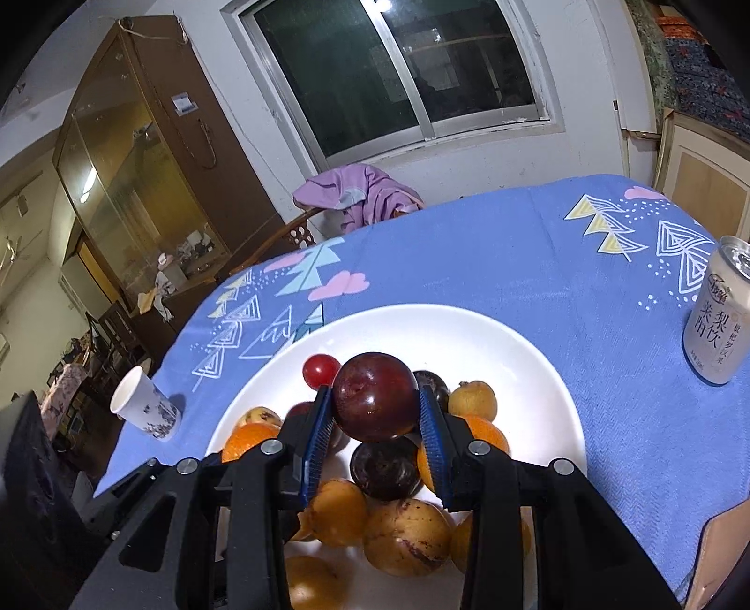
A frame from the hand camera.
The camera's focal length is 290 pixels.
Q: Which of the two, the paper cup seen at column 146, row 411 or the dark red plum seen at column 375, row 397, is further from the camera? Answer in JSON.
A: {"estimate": "paper cup"}
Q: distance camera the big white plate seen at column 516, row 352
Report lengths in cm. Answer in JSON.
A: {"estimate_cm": 16.5}
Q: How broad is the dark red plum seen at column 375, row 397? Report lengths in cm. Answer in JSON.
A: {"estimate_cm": 3.5}
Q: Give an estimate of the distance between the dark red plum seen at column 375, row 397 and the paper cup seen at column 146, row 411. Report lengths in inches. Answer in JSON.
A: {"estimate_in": 12.2}
